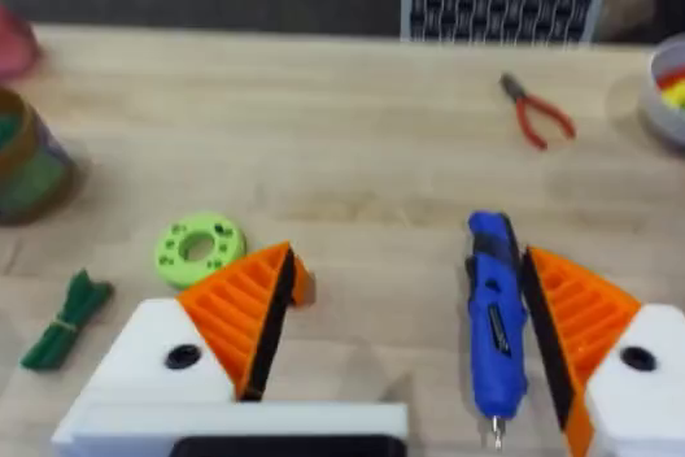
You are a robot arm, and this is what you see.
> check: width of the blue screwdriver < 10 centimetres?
Yes
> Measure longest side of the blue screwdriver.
Around 20.6 centimetres
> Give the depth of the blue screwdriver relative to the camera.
Around 42.8 centimetres
